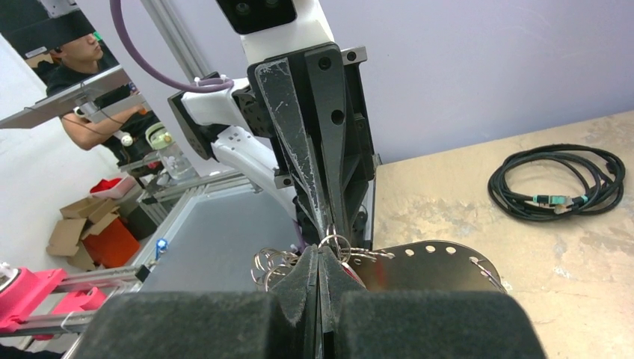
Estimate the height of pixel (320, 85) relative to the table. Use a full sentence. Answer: Pixel (320, 85) is 13.7 in above the table.
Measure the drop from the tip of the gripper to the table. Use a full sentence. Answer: The fingertips are 12.1 in off the table.
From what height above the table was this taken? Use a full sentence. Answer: The camera is 16.0 in above the table.
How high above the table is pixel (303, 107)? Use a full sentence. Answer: Measured up from the table, pixel (303, 107) is at 13.4 in.
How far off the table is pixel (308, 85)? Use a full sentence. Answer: Relative to the table, the height of pixel (308, 85) is 13.8 in.
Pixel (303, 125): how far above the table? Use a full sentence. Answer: Relative to the table, the height of pixel (303, 125) is 13.1 in.
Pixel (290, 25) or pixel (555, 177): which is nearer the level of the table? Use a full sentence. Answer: The one that's lower is pixel (555, 177).
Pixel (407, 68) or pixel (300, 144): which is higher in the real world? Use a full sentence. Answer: Of pixel (407, 68) and pixel (300, 144), pixel (300, 144) is higher.
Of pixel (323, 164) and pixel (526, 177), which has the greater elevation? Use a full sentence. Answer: The one that's higher is pixel (323, 164).
